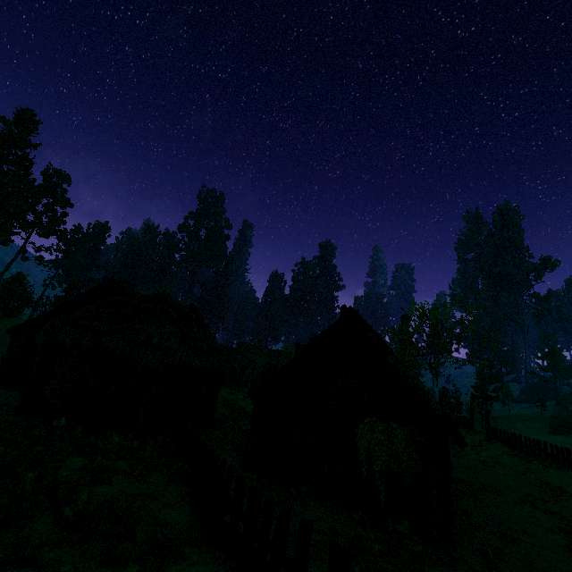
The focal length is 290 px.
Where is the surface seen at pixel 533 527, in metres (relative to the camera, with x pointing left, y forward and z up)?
(-10.61, 12.28, -10.38)

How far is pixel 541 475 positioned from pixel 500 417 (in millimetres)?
47271

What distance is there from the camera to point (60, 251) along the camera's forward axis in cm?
6594

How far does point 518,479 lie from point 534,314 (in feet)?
271

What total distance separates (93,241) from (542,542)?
9062 centimetres

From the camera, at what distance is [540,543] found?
35.6 feet

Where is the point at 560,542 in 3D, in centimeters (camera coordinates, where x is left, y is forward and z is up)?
(-1087, 1131, -1013)

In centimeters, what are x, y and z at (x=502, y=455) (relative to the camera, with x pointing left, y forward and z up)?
(-1655, 2184, -1294)

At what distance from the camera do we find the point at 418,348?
38125 mm

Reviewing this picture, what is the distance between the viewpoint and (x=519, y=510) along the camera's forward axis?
14141 millimetres

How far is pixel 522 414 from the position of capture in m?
56.3

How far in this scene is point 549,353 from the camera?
6712cm

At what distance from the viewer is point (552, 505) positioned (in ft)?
49.6

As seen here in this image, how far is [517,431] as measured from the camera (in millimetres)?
40438

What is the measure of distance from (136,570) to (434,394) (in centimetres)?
4055

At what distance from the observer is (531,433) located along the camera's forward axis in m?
39.0
